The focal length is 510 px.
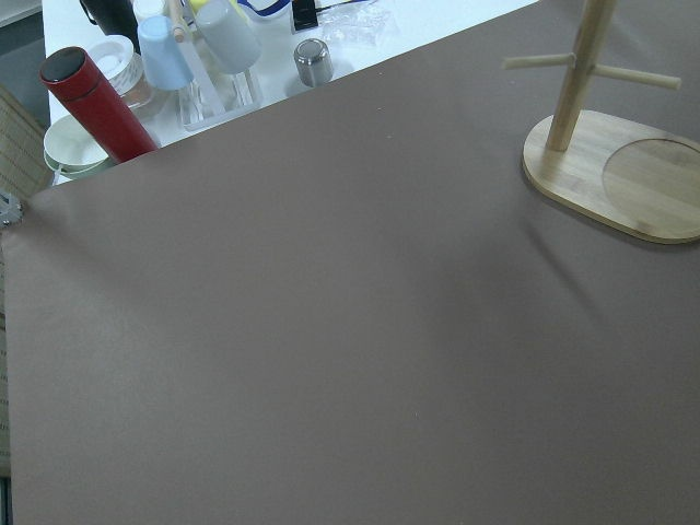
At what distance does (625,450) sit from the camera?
43.8 cm

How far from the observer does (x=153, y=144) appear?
75.8 centimetres

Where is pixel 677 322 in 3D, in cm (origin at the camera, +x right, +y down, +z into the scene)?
(30.9, 5.4, 48.0)

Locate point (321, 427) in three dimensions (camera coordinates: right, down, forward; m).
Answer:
(-0.028, 0.155, 0.488)

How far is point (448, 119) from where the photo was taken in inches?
25.01

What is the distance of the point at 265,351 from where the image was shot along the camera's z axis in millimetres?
533

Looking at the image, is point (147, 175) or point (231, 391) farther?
point (147, 175)

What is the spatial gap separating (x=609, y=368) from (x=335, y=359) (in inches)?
10.23

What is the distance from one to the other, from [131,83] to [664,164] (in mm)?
757

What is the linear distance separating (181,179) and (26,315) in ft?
0.800

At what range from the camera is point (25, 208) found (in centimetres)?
68.2

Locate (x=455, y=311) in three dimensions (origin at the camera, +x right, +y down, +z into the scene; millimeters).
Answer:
(107, 47, 520)

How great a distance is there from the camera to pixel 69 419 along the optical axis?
53.2 cm

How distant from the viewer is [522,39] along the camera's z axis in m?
0.678

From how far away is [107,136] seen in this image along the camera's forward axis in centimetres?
68.8

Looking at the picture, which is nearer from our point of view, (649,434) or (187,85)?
(649,434)

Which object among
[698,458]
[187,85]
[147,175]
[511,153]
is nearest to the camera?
[698,458]

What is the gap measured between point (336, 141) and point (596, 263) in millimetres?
336

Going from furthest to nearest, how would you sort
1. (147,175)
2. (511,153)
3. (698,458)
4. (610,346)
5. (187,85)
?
(187,85) > (147,175) > (511,153) > (610,346) > (698,458)

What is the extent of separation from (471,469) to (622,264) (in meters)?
0.256

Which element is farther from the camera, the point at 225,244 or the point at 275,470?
the point at 225,244

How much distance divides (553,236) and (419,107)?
0.241 metres

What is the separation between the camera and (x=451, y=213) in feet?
1.880
